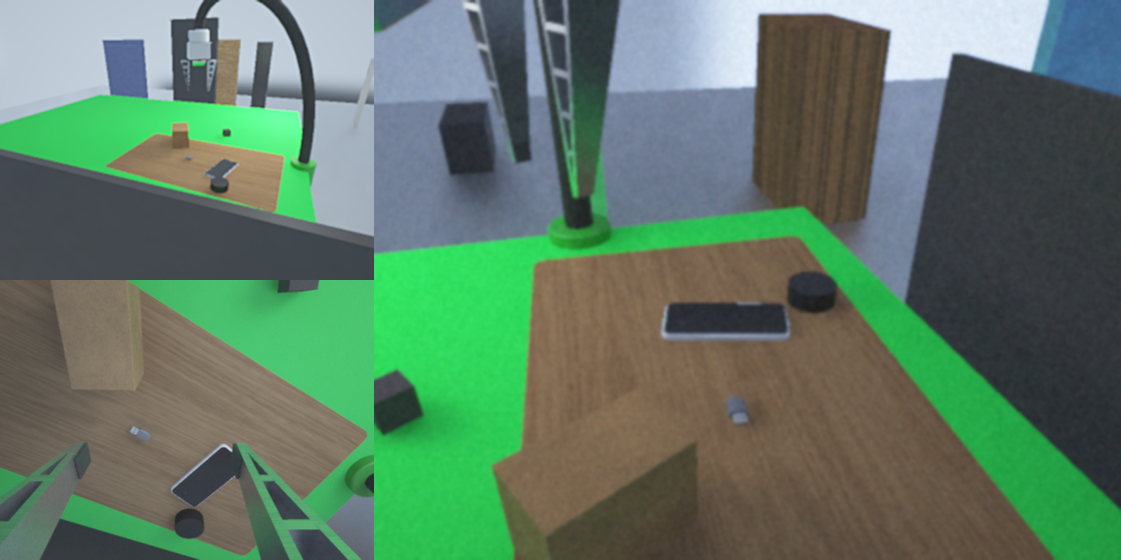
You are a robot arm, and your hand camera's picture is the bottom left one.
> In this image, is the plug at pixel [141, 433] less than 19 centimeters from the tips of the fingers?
nope
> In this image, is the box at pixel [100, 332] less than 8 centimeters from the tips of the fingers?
nope
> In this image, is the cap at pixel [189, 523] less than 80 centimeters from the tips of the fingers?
yep
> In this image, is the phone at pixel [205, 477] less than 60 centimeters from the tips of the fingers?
yep
